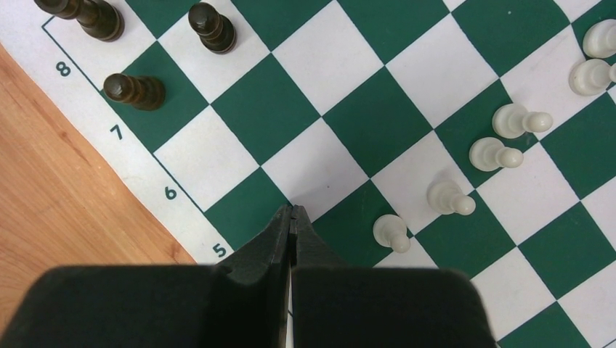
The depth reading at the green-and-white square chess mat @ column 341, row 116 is 6 inches.
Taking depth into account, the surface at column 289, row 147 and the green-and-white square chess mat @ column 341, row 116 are 1 inch apart.
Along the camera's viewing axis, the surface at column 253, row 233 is 6 inches out.
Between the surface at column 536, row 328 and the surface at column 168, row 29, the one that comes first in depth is the surface at column 168, row 29.
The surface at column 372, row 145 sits 6 inches from the camera.
